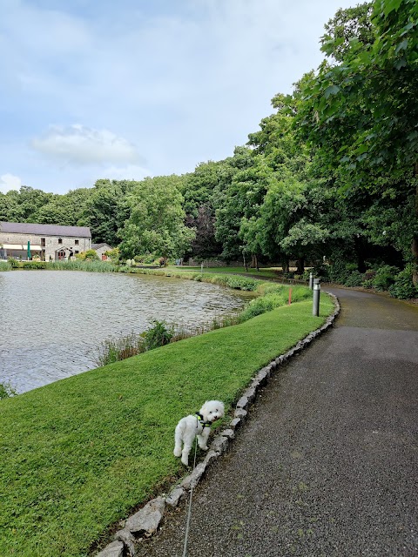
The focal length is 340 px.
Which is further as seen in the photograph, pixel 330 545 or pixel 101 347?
pixel 101 347

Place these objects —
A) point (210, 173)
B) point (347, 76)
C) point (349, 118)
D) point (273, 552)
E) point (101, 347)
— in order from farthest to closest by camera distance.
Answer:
point (210, 173) > point (101, 347) > point (349, 118) > point (347, 76) > point (273, 552)

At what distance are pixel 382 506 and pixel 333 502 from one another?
37 cm

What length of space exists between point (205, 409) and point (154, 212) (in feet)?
154

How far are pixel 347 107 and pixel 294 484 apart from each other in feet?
18.0

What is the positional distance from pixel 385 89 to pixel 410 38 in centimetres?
77

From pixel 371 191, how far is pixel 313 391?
1384cm

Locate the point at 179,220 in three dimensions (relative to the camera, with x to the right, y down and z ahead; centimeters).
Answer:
(-410, -815, 4800)

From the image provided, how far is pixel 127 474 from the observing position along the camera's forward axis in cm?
290

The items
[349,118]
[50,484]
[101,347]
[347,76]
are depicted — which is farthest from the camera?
[101,347]

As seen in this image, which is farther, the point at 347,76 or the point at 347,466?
the point at 347,76

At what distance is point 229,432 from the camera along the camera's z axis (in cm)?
360

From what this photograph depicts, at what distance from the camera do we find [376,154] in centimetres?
486

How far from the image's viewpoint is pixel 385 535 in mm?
2316

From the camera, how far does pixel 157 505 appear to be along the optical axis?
8.41ft

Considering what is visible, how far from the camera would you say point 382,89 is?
448 centimetres

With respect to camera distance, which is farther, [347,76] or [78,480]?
[347,76]

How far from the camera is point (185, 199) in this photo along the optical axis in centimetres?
5706

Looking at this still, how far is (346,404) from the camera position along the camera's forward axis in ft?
14.7

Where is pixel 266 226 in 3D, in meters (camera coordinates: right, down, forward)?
(4.36, -3.90, 25.69)

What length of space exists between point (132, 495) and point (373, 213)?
18.0m

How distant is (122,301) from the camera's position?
17.9 meters

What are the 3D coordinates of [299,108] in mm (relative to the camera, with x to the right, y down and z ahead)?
(1398, -2641, 5293)
